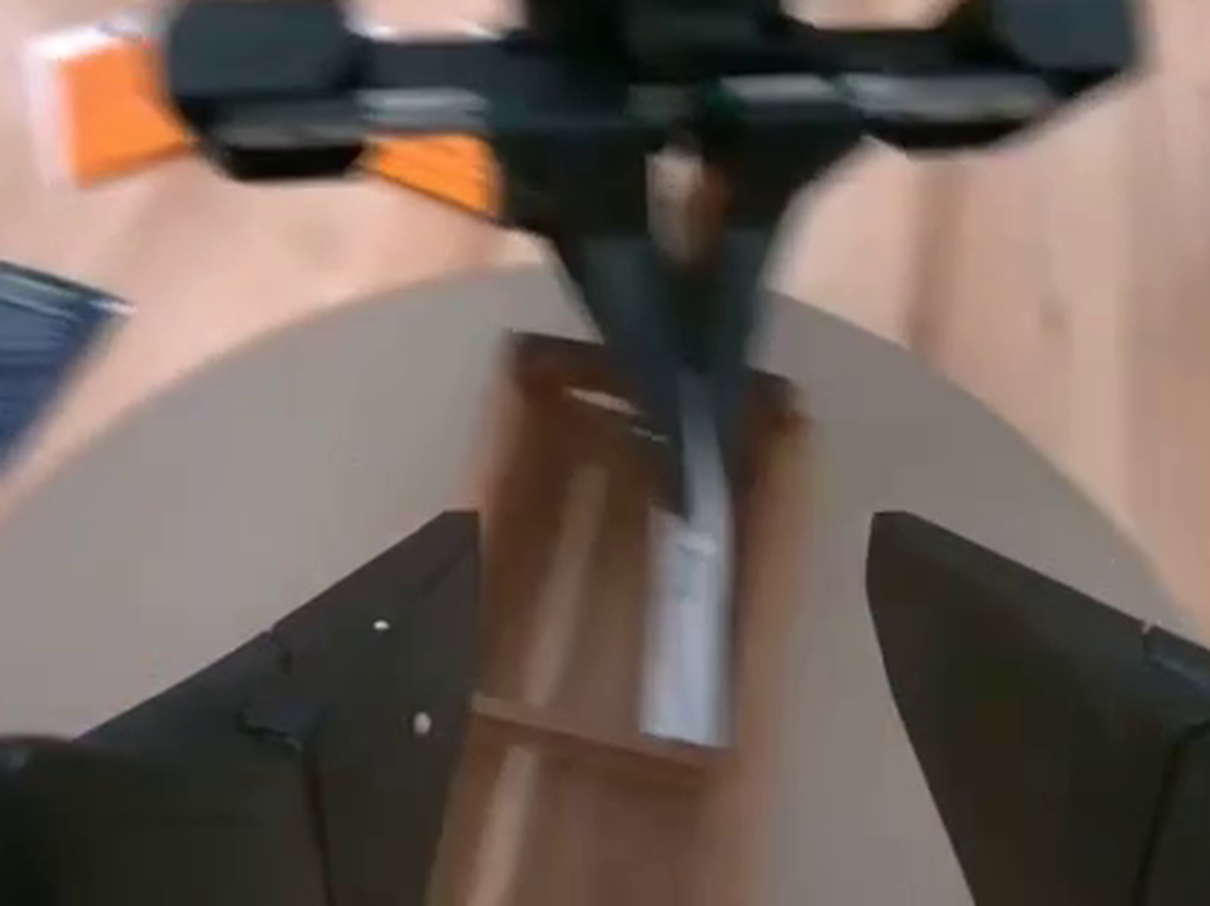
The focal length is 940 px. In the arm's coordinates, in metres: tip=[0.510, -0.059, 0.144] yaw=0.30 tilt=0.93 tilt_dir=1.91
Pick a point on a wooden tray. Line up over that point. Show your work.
Wooden tray: at (600, 814)
Going straight down, the gripper lands at: (670, 711)
Gap right in the picture ≈ -0.016 m
Gap up in the picture ≈ -0.009 m
Picture right, in the arm's axes = (cos(yaw), sin(yaw)) = (cos(0.30), sin(0.30)) = (0.955, 0.296)
Picture up, in the arm's axes = (-sin(yaw), cos(yaw)) = (-0.296, 0.955)
Move = gap right × picture right + gap up × picture up = -0.016 × (0.955, 0.296) + (-0.009) × (-0.296, 0.955) = (-0.013, -0.013) m
New position = tip + move = (0.510, -0.059) + (-0.013, -0.013) = (0.497, -0.072) m
Length of the move = √((-0.013)² + (-0.013)²) = 0.018 m
Already lined up (within 0.02 m)? 0.018 < 0.02, so yes
